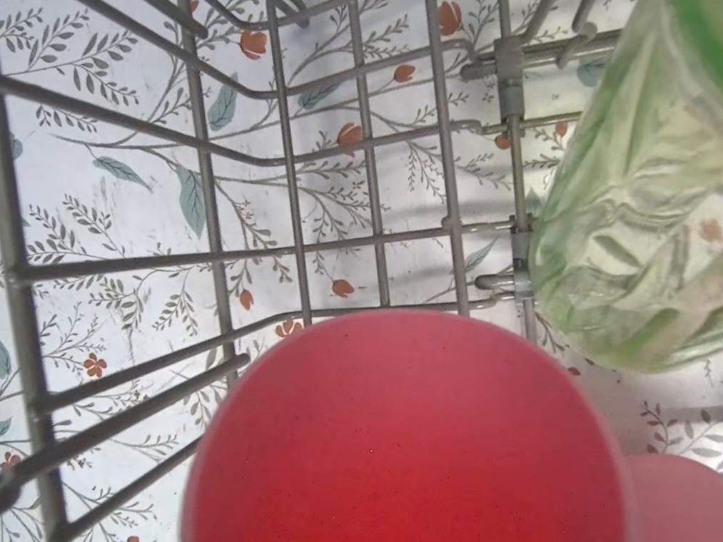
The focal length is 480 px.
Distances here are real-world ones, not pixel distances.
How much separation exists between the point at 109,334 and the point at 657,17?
0.31 metres

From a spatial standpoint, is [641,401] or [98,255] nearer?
[641,401]

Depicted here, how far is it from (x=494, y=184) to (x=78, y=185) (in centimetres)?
24.5

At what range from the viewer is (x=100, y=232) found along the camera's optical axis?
11.92 inches

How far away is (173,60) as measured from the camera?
0.28 m

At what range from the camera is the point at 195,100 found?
0.19 meters

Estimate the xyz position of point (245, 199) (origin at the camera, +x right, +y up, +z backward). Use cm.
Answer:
(-6.3, 3.7, -27.7)

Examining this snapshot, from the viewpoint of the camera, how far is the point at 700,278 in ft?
0.29

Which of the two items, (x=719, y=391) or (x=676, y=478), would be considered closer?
(x=676, y=478)

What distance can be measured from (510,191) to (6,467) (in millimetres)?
353

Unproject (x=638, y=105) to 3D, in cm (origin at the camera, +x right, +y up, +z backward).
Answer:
(5.0, 2.8, -8.2)

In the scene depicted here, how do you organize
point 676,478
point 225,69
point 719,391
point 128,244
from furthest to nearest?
1. point 128,244
2. point 225,69
3. point 719,391
4. point 676,478

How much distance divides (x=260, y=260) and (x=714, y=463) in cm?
25.2

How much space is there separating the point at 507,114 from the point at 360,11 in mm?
105

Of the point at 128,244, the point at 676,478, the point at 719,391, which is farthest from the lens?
the point at 128,244

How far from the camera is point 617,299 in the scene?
0.12 metres

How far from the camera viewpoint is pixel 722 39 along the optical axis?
0.207ft

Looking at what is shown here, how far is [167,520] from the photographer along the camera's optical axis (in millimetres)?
300

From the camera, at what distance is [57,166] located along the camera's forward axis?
30.8 centimetres

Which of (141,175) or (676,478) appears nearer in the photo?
(676,478)

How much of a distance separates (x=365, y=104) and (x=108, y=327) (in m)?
0.20

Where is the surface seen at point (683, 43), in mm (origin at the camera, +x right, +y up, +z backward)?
(48, 31, -67)

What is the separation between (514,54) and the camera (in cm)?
19.3
